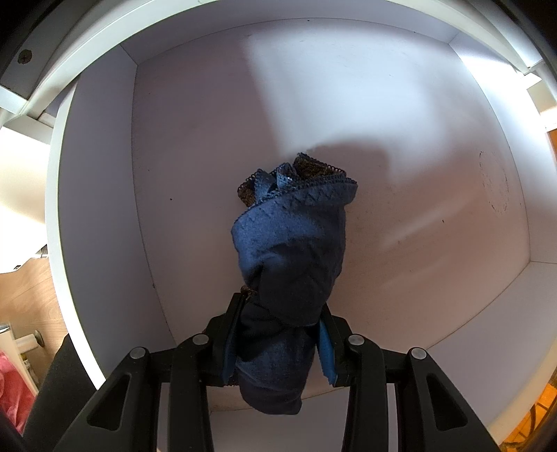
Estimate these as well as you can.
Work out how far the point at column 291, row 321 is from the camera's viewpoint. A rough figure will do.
Roughly 80 mm.

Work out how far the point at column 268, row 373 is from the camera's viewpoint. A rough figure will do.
Roughly 74 mm.

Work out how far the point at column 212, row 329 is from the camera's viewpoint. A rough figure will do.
Roughly 78 mm.

